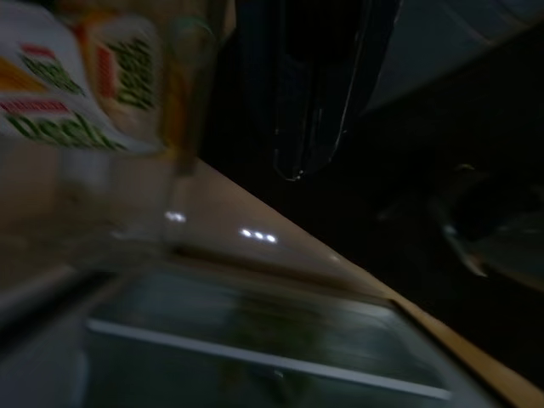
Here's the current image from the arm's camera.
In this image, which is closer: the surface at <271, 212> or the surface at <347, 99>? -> surface at <347, 99>
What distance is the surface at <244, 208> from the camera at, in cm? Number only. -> 72.4
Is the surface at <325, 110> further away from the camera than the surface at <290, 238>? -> no
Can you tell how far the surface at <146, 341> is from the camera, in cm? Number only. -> 46.8
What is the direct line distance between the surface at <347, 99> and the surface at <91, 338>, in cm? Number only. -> 50.5
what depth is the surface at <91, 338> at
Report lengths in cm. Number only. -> 45.2
